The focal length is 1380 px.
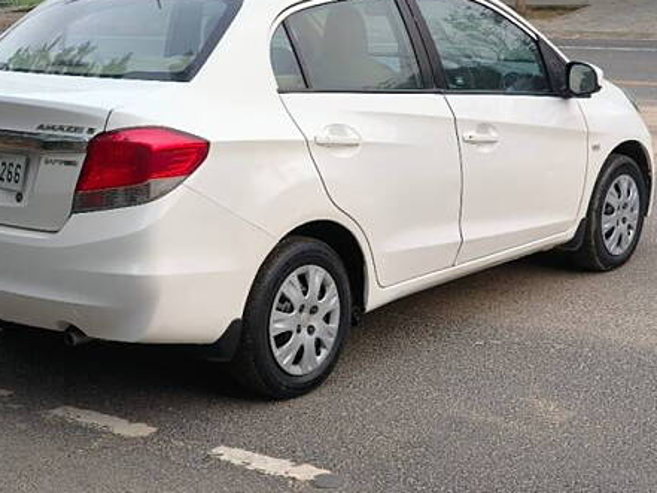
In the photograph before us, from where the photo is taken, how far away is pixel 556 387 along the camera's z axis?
17.8ft

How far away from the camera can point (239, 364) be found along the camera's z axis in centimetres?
511

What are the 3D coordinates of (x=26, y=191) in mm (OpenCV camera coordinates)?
(-1092, -199, 4929)

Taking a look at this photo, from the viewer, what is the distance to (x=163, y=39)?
531 centimetres

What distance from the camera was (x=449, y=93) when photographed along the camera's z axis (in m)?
5.98

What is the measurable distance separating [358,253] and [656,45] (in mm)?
16583

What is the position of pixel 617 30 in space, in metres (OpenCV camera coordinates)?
(4.88, -3.65, 23.36)

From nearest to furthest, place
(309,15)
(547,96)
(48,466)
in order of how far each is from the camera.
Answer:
(48,466) < (309,15) < (547,96)

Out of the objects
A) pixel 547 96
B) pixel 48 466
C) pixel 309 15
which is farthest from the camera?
pixel 547 96

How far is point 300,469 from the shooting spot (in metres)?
4.61

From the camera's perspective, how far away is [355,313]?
5.67m

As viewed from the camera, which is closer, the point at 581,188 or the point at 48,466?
the point at 48,466

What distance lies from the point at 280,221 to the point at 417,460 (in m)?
1.02

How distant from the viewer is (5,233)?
196 inches

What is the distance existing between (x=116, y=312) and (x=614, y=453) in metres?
1.78

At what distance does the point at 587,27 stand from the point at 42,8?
19.3m

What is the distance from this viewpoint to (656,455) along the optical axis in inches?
186

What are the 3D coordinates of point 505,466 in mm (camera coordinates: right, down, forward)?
(591, 736, 4630)

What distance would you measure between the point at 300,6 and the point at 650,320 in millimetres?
2222

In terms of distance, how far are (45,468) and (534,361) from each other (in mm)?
2153

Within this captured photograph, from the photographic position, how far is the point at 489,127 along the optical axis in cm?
612

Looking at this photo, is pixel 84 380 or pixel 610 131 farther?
pixel 610 131

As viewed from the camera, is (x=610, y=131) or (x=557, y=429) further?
(x=610, y=131)
